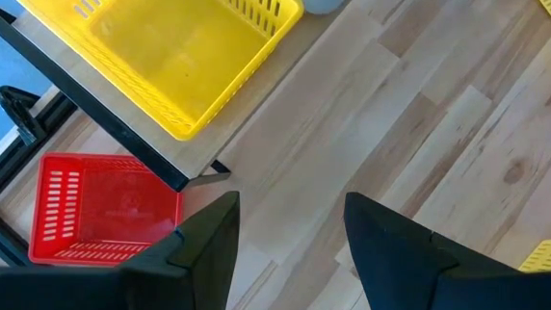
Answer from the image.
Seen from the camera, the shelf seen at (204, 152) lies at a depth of 236 mm.
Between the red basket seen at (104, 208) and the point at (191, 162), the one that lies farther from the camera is the red basket seen at (104, 208).
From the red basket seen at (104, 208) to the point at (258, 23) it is 291 mm.
